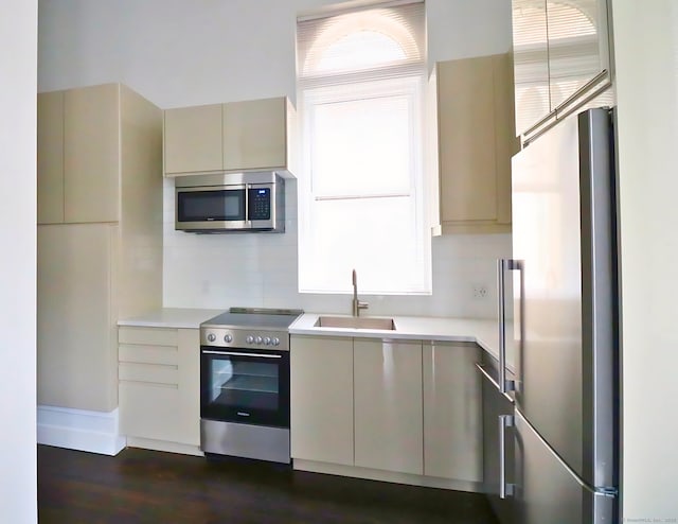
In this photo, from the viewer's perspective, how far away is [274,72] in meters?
2.72

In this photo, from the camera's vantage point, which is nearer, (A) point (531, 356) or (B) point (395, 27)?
(A) point (531, 356)

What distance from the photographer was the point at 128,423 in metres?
2.30

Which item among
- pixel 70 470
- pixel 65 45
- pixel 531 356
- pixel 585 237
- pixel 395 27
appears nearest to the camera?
pixel 585 237

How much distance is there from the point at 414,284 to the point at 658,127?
1828 millimetres

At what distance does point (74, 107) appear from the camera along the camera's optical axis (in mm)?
2395

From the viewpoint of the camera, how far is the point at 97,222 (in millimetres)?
2363

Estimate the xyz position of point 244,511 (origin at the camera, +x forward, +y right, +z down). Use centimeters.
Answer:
(178, -51, 134)

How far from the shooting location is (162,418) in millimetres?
2254

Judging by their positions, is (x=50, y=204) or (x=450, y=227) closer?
(x=450, y=227)

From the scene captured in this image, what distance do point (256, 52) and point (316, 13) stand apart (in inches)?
22.4

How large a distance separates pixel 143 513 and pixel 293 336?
3.93ft

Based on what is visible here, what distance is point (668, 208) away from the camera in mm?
830

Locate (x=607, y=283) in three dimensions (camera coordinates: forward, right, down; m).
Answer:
(0.84, 0.68, 0.06)

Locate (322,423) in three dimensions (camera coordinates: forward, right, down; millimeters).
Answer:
(2021, -101, 989)

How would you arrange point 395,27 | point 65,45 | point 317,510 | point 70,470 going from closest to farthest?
point 317,510
point 70,470
point 395,27
point 65,45

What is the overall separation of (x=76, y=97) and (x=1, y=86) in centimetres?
150

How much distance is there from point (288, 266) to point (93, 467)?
1839 mm

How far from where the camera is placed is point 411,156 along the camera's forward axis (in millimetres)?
2570

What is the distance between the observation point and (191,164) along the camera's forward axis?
246cm

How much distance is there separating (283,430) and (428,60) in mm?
2796

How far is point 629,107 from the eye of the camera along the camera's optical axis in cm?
83

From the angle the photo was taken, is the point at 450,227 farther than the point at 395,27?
No
